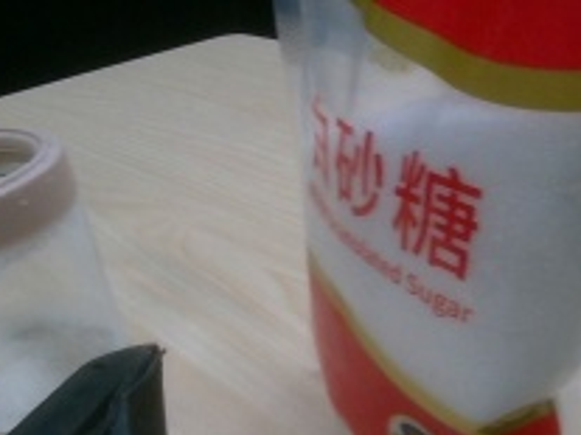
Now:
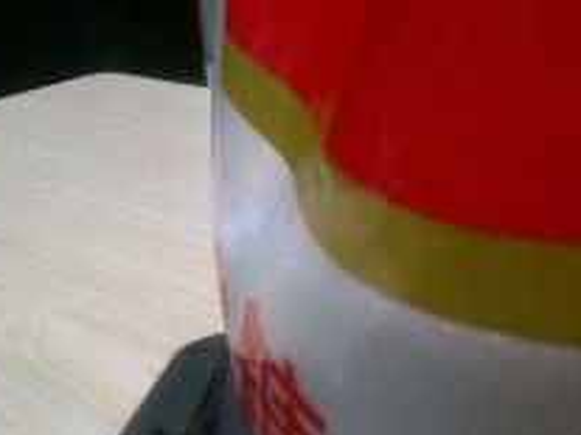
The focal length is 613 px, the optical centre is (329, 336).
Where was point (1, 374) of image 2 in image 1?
[156, 267]
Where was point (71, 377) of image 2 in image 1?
[207, 271]
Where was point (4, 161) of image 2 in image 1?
[152, 108]
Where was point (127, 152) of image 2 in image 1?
[253, 104]
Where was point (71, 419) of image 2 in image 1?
[207, 299]
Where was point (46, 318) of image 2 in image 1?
[188, 230]
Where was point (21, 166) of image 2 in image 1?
[165, 113]
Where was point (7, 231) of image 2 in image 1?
[156, 164]
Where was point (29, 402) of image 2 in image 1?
[177, 286]
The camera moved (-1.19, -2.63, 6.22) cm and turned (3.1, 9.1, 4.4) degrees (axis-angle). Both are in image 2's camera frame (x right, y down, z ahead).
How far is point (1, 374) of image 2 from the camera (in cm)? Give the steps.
Match in image 1: (156, 267)
Lens distortion: small
Without the rotation = (156, 267) rotated by (-3.1, -9.1, -4.4) degrees = (42, 315)
Disparity in y = 315 - 374 = -59 px
Pixels from centre = 315 - 336 = -21 px
Depth = (focal length * move down - pixels from centre * move ahead) / disparity = (613 * (-2.63) - (-21) * 6.22) / (-59) = (-1612.19 - (-130.62)) / (-59) = -1481.57 / (-59) = 25.1 cm
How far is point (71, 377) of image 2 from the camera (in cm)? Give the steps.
Match in image 1: (207, 271)
Lens distortion: small
Without the rotation = (207, 271) rotated by (-3.1, -9.1, -4.4) degrees = (99, 316)
Disparity in y = 316 - 377 = -61 px
Pixels from centre = 316 - 336 = -20 px
Depth = (focal length * move down - pixels from centre * move ahead) / disparity = (613 * (-2.63) - (-20) * 6.22) / (-61) = (-1612.19 - (-124.4)) / (-61) = -1487.79 / (-61) = 24.4 cm
